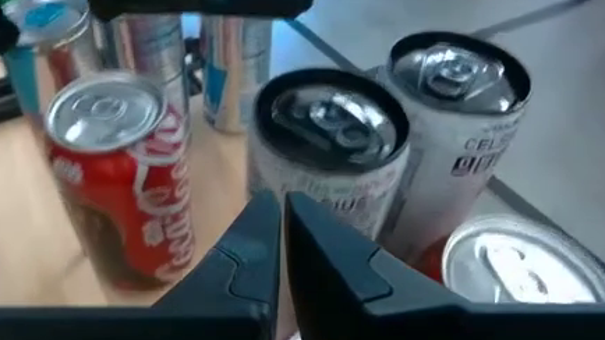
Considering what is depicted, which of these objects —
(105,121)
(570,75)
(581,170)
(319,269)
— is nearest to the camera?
(319,269)

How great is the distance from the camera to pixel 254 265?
0.229 ft

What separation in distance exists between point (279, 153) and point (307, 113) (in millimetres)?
22

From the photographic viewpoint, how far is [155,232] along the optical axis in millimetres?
224

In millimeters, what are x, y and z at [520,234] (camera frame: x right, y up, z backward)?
(77, -23, -174)

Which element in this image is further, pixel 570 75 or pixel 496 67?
pixel 570 75

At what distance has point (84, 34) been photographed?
22.9 centimetres

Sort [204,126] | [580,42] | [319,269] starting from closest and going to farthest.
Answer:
[319,269] < [204,126] < [580,42]

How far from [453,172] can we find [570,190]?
1.82 meters

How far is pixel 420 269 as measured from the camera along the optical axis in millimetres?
174

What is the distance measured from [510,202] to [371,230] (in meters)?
1.68

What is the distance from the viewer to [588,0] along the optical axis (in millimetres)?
2846

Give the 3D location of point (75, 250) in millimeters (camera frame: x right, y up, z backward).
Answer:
(-230, -82, -442)

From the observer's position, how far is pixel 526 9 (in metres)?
2.73

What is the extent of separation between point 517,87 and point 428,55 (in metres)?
0.04

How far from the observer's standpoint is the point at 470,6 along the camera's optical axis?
2.70 m

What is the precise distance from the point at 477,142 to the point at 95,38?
0.20 m

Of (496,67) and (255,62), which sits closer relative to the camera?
(496,67)

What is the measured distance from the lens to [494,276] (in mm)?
160

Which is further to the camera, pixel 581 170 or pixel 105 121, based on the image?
pixel 581 170

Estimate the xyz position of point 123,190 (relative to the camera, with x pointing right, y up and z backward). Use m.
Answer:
(-0.079, -0.009, -0.193)

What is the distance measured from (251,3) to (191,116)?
24.6 centimetres

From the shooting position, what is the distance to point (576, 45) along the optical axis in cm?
247.8
